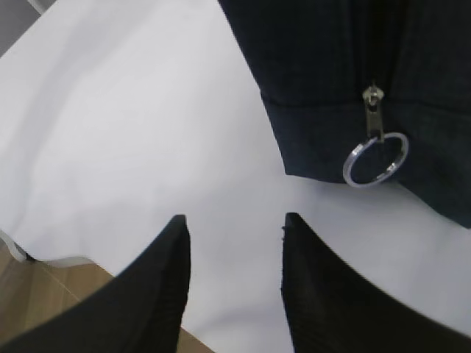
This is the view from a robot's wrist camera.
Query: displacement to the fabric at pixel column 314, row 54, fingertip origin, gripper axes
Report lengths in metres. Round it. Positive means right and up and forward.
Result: [0.03, 0.06, 0.02]
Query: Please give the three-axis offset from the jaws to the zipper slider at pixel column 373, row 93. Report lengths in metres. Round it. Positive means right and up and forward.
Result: [0.05, 0.04, 0.02]
